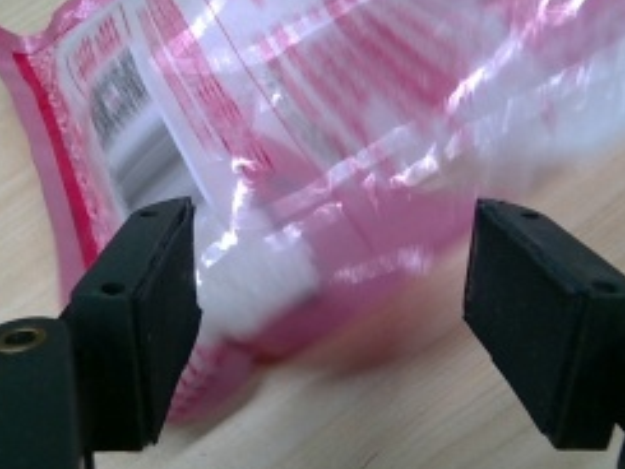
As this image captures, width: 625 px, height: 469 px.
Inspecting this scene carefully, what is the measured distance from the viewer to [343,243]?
12.1cm

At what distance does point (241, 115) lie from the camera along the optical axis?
13.3cm

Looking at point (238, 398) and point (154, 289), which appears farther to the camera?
point (238, 398)

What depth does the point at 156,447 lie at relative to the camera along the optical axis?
130 millimetres

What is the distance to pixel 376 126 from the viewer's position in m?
0.127

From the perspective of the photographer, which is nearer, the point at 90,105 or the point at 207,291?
the point at 207,291

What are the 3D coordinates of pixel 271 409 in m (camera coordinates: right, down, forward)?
(-0.010, 0.041, 0.130)

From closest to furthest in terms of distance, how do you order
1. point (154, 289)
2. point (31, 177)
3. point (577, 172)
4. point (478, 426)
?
1. point (154, 289)
2. point (478, 426)
3. point (577, 172)
4. point (31, 177)

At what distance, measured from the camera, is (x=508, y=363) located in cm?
9.0

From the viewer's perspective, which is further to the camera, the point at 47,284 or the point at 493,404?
the point at 47,284

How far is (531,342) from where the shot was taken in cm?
8.3

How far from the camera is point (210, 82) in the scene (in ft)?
0.457

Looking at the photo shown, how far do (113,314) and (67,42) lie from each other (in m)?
0.135

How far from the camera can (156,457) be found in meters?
0.129

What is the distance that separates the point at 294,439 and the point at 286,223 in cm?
5.0

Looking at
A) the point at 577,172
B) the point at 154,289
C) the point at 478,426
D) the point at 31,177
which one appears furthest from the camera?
the point at 31,177

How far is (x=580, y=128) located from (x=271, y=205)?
70 mm

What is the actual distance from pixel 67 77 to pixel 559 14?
136mm

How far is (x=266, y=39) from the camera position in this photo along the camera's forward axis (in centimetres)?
14.1

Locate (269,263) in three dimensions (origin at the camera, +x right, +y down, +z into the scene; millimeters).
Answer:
(-10, 7, 122)

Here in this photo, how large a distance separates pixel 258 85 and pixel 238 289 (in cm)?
5.1

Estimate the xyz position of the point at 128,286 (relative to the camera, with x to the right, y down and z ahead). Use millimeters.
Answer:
(-24, 7, 72)

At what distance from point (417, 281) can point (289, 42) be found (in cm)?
6.8
